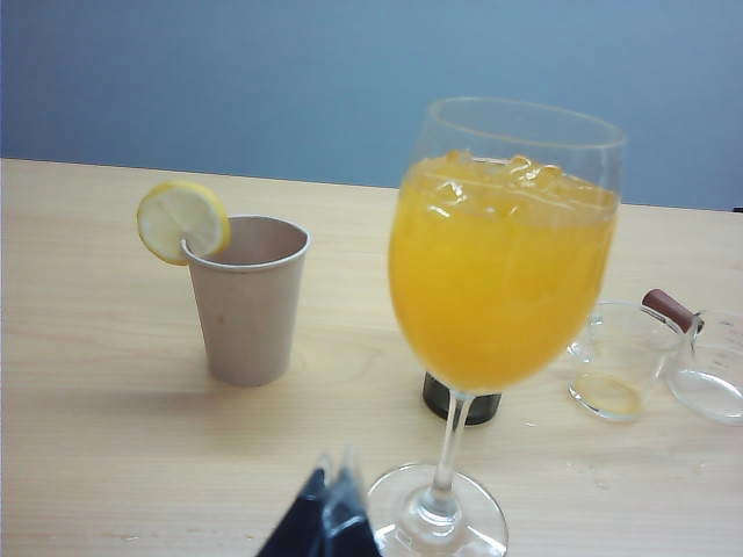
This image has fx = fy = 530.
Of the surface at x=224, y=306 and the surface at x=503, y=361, the surface at x=224, y=306 is lower.
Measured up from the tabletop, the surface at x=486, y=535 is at 0 millimeters.
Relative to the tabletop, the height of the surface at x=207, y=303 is 64 millimeters.
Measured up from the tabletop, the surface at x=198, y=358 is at 0 millimeters.
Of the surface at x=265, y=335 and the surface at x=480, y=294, the surface at x=265, y=335 is lower.
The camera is 233 millimeters above the tabletop.
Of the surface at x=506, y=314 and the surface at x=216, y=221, the surface at x=216, y=221 is lower.
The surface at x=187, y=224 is 101 millimeters above the tabletop.
